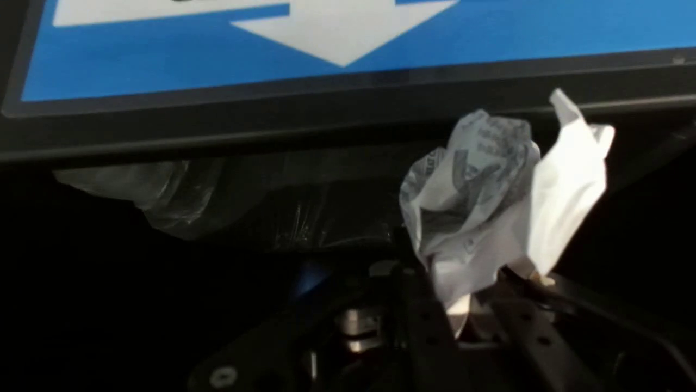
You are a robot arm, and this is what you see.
The liner located at (x=185, y=201) or the point at (x=231, y=352), which one's closer?
point at (x=231, y=352)
The crumpled white paper located at (x=498, y=220) or the point at (x=326, y=111), which one's closer?
crumpled white paper located at (x=498, y=220)
The point at (x=92, y=24) or the point at (x=327, y=312), which one's closer?
point at (x=327, y=312)
The point at (x=130, y=148) or the point at (x=561, y=348), which one's closer?
point at (x=561, y=348)
How far away does the point at (x=73, y=147) sit from the point where this was shot? Answer in centimetres. Just the number.
18.0
